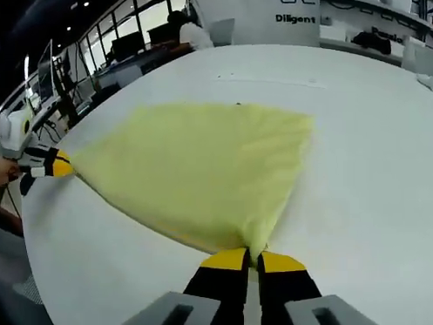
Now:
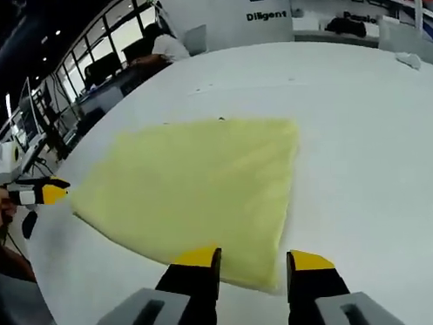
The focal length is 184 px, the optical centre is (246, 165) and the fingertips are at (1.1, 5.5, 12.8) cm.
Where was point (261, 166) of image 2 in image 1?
[271, 153]
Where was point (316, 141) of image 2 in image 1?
[329, 140]
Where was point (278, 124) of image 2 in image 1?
[293, 117]
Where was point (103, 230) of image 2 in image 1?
[103, 193]
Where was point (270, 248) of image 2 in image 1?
[266, 230]
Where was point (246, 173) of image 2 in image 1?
[254, 158]
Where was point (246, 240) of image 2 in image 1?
[243, 219]
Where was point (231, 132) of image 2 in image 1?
[247, 117]
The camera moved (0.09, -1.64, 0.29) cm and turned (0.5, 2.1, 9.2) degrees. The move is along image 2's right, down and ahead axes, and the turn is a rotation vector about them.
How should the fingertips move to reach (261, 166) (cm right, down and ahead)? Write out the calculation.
In image 1: (271, 153)
Lens distortion: small
With the camera's turn undone = (271, 153) rotated by (-0.5, -2.1, -9.2) degrees = (262, 151)
Disparity in y = 151 - 166 = -15 px
Pixels from centre = 151 - 165 = -14 px
Depth = (focal length × move down - pixels from centre × move ahead) / disparity = (184 × (-1.64) - (-14) × 0.29) / (-15) = (-301.76 - (-4.06)) / (-15) = -297.7 / (-15) = 19.8 cm
Right of the camera = (x - centre x) × depth / focal length = (261 - 246) × 19.8 / 184 = 1.6 cm
Down from the camera = (y - centre y) × depth / focal length = (166 - 165) × 19.8 / 184 = 0.1 cm
Offset = (right, down, depth) - fingertips = (1.6, 0.1, 19.8) - (1.1, 5.5, 12.8) = (0.5, -5.4, 7.0) cm
Between the fingers? no
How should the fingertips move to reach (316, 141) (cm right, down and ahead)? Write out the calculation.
In image 1: (329, 140)
Lens distortion: too large to triangulate
Depth by eye ≈ 21.8 cm
Right of the camera ≈ 8.8 cm
Down from the camera ≈ -3.0 cm
Offset = (right, down, depth) - fingertips = (8.8, -3.0, 21.8) - (1.1, 5.5, 12.8) = (7.7, -8.5, 9.0) cm
Between the fingers? no
